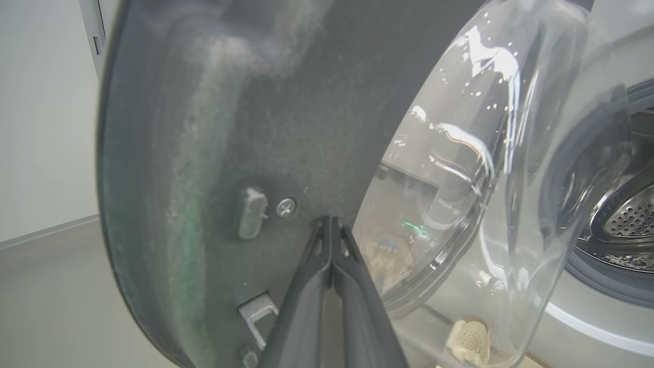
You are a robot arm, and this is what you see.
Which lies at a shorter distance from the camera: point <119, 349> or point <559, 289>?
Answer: point <559, 289>
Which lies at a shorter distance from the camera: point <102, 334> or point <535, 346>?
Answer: point <535, 346>
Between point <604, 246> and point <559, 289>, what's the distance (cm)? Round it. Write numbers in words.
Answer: nine centimetres
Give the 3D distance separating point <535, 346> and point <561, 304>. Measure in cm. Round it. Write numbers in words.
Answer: ten centimetres
